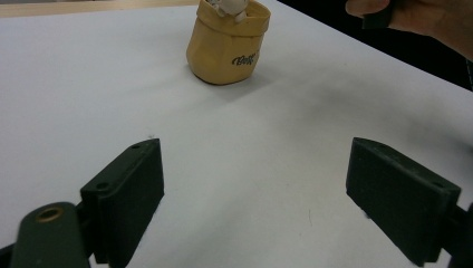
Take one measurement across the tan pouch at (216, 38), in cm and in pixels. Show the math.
Actual size ≈ 7.4 cm
Opposite edges: (193, 32), (259, 49)
Size in the image = √((259 − 193)² + (49 − 32)²) = 68 px
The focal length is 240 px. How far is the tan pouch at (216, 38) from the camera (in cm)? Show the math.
Distance from the camera = focal length × actual size ÷ size in the image = 240 × 7.4 ÷ 68 = 26.1 cm
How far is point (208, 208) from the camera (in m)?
0.166
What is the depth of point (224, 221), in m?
0.162
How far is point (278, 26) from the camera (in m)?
0.481
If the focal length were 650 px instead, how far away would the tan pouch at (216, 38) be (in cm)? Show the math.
Distance from the camera = focal length × actual size ÷ size in the image = 650 × 7.4 ÷ 68 = 70.7 cm
